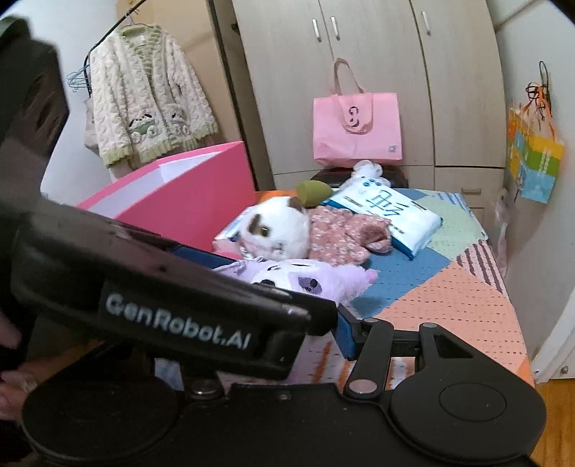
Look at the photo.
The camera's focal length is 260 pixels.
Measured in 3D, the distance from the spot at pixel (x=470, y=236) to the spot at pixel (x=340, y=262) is 17 centimetres.
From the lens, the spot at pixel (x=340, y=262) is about 23 centimetres away.
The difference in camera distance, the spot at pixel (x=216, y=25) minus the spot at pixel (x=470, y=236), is 39 centimetres.
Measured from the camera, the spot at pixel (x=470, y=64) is 63 centimetres away.
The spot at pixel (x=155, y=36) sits 80 centimetres from the camera.
